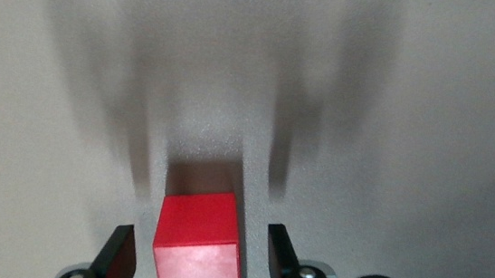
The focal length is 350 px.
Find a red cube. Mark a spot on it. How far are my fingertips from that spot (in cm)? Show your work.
Where the fingertips would meet: pixel (200, 239), depth ≈ 16.4 cm
Red cube: pixel (196, 246), depth ≈ 13.8 cm
Ahead = object depth - fingertip depth = 13.8 - 16.4 = -2.6 cm
Right of the fingertips ≈ 0.0 cm
Down from the fingertips ≈ -0.7 cm
Total distance = sqrt(ahead^2 + right^2 + down^2) = sqrt((-2.6)^2 + 0.0^2 + (-0.7)^2) = 2.7 cm
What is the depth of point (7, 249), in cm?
18.7
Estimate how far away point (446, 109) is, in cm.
15.5
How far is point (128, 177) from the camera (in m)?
0.170
